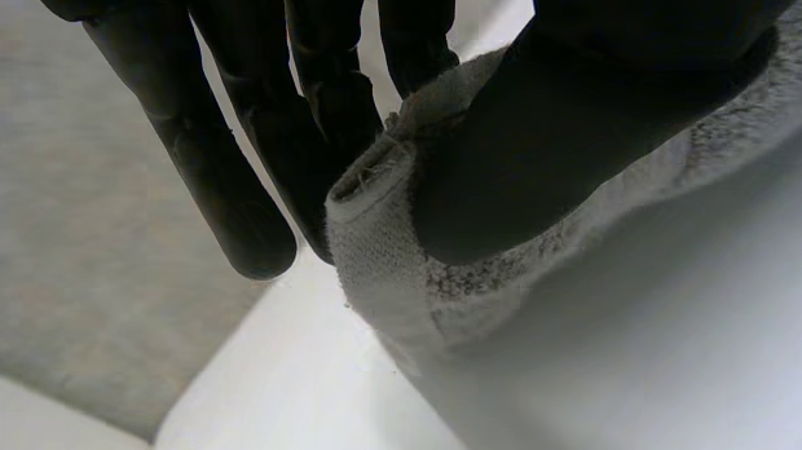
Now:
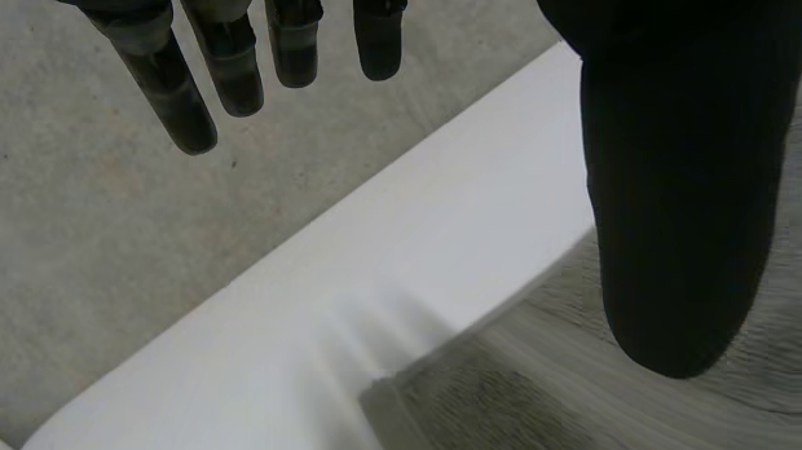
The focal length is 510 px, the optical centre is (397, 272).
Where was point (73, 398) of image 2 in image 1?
[178, 399]
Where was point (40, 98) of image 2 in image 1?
[108, 190]
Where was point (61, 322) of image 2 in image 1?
[157, 346]
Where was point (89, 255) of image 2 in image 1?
[166, 292]
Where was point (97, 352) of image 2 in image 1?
[187, 361]
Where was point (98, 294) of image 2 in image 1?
[178, 319]
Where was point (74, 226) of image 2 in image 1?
[151, 275]
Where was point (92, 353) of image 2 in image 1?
[184, 363]
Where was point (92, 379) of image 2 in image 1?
[188, 382]
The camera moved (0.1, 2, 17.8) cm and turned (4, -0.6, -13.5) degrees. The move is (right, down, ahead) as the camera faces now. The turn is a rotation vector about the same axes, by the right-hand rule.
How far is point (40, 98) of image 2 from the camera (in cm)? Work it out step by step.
Match in image 1: (108, 190)
Lens distortion: small
Corrected for the turn = (108, 190) rotated by (-4, 0.6, 13.5) degrees = (141, 163)
Disparity in x = 141 - 40 = 101 px
Pixels from centre = 141 - 397 = -256 px
Depth = (focal length × move right - pixels from centre × move ahead) / disparity = (510 × 0.1 - (-256) × 17.8) / 101 = (51 - (-4556.8)) / 101 = 4607.8 / 101 = 45.6 cm
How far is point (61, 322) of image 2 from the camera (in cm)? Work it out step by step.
Match in image 1: (157, 346)
Lens distortion: small
Corrected for the turn = (157, 346) rotated by (-4, 0.6, 13.5) degrees = (147, 324)
Disparity in x = 147 - 61 = 86 px
Pixels from centre = 147 - 397 = -250 px
Depth = (focal length × move right - pixels from centre × move ahead) / disparity = (510 × 0.1 - (-250) × 17.8) / 86 = (51 - (-4450)) / 86 = 4501 / 86 = 52.3 cm
